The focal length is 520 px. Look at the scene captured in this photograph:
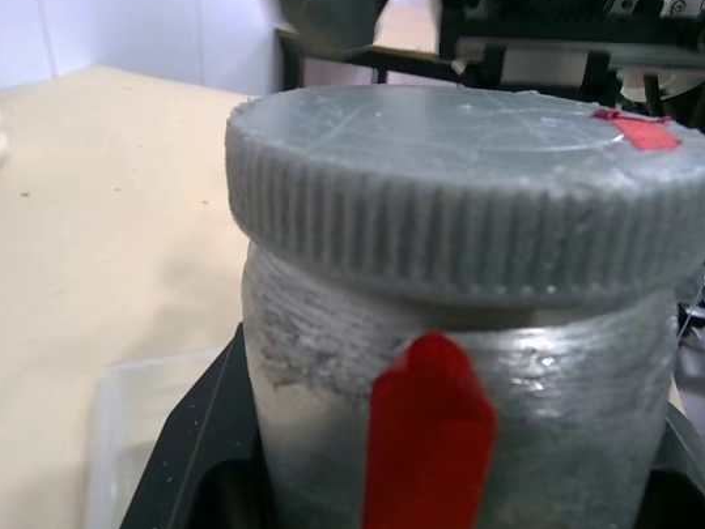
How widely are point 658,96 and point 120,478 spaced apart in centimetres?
29.2

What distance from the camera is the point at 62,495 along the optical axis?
21.4cm

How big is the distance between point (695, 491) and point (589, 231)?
1.33 inches

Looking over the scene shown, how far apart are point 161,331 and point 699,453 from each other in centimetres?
29.5

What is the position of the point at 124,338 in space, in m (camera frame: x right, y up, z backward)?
(-0.132, -0.043, -0.303)

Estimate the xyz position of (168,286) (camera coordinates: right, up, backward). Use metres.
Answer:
(-0.123, -0.015, -0.349)

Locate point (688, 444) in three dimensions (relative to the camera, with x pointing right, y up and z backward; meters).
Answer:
(0.042, -0.023, -0.062)

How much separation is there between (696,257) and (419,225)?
0.033m

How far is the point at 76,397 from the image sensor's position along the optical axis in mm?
260

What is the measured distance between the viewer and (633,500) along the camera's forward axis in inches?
2.37

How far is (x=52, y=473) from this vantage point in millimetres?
223

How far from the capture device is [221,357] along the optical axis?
7.6 centimetres

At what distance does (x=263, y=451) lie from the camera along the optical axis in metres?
0.063

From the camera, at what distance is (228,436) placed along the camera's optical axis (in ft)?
0.205

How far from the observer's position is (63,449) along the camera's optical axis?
233 mm

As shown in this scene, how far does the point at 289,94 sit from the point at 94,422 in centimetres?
22.9

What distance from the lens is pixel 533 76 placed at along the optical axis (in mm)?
125
